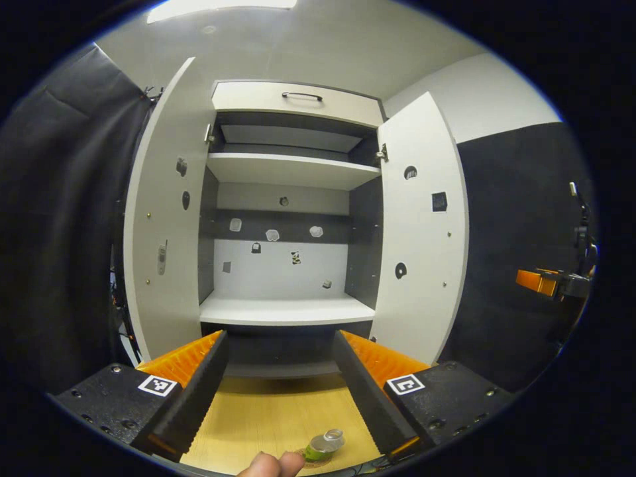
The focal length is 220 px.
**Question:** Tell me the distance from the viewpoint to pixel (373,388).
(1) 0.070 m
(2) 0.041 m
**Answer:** 1

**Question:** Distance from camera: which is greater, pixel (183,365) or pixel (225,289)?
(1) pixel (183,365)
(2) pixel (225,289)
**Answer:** 2

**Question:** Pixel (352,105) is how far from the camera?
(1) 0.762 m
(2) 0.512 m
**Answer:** 2

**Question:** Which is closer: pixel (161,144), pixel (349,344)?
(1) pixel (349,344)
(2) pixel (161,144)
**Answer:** 1

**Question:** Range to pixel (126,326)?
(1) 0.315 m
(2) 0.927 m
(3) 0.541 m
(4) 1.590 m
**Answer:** 3

